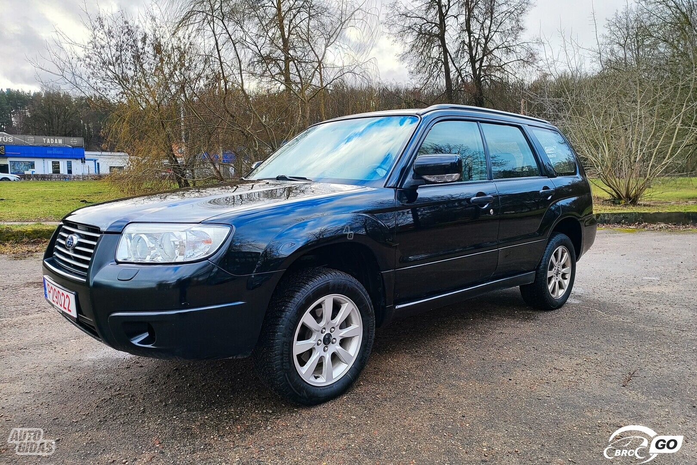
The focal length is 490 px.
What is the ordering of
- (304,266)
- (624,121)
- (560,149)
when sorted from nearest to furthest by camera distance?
(304,266) < (560,149) < (624,121)

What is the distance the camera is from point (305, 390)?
8.69 ft

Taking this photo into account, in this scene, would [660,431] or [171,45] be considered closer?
[660,431]

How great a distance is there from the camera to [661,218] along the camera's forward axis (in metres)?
11.7

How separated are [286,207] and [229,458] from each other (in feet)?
4.06

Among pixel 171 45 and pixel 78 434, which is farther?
pixel 171 45

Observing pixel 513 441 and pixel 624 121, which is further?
pixel 624 121

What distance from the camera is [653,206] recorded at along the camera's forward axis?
568 inches

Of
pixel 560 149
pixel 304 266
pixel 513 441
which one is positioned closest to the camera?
pixel 513 441

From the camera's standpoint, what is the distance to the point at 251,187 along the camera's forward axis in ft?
10.6

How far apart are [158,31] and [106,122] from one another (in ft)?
8.71

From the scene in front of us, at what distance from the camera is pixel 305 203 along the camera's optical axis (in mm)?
2691

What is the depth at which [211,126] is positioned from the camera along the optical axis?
9930mm

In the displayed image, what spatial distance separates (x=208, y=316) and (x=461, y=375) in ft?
5.59

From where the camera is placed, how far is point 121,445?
2.31 meters

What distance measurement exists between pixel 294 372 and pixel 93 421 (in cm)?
107

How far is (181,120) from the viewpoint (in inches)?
396

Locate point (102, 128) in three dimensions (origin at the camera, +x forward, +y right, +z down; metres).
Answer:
(11.75, -5.92, -2.51)

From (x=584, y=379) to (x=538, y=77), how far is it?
1669 cm

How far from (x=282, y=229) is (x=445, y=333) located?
6.68 feet

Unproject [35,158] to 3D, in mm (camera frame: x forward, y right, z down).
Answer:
(69438, -44444, -10477)

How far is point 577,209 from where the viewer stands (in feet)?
15.5

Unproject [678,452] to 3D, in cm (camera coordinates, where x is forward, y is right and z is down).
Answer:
(228, 154, 102)
